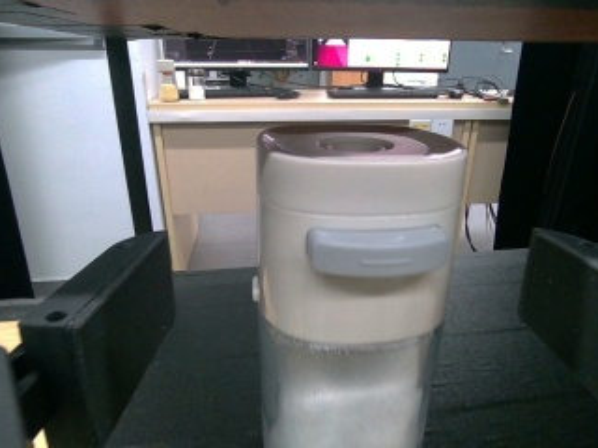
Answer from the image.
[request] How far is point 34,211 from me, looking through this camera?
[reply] 5.0 ft.
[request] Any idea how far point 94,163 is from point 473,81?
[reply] They're about 5.2 ft apart.
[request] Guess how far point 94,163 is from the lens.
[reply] I'd say 4.9 ft.
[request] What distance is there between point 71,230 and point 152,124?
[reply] Straight line: 1.7 ft.
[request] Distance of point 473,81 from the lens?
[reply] 5.8 ft or so.
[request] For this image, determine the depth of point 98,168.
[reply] That's 4.9 ft.
